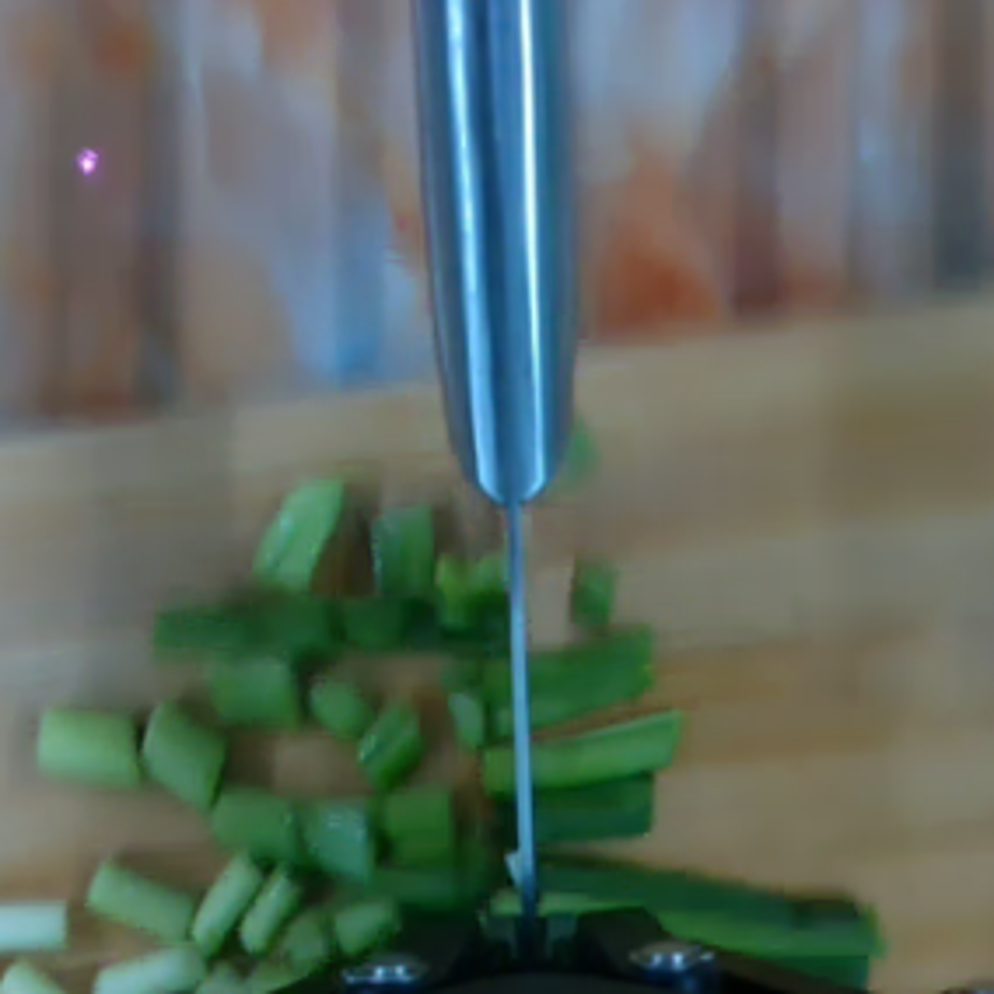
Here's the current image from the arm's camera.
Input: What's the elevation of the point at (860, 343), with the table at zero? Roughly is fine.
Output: 15 mm.
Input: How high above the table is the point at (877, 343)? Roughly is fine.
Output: 15 mm.
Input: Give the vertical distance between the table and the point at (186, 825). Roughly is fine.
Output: 17 mm.
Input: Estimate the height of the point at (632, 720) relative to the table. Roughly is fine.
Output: 16 mm.
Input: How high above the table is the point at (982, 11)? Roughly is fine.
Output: 0 mm.
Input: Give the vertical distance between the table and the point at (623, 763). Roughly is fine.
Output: 18 mm.
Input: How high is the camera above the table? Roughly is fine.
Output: 316 mm.
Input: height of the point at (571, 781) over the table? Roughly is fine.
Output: 18 mm.
